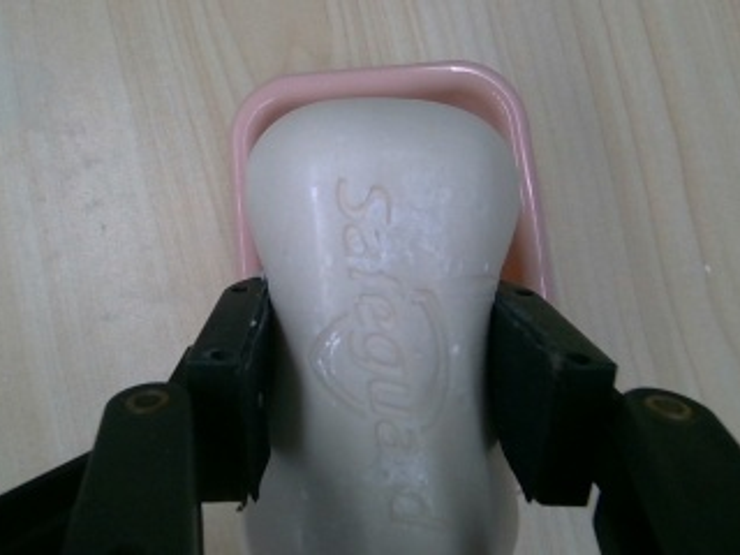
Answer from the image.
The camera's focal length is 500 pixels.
What depth would a depth sensor at the camera report for the spot at (x=398, y=500)? Report lengths in mm.
Answer: 68 millimetres
How far does the spot at (x=477, y=396) lie from the point of view of this shot? Report lengths in mm.
Answer: 75 millimetres
between the spot at (x=86, y=121) and the spot at (x=417, y=197) which is further from camera
Answer: The spot at (x=86, y=121)
Is it the spot at (x=271, y=449) or the spot at (x=19, y=137) that's closer to the camera?
Answer: The spot at (x=271, y=449)
how far away is the spot at (x=304, y=35) from the camera in this shot
Report lengths in mm.
Answer: 171 millimetres
What is the Euclidean distance between the spot at (x=398, y=500) and the spot at (x=477, y=396)? Report lengths in mm.
Answer: 19 millimetres
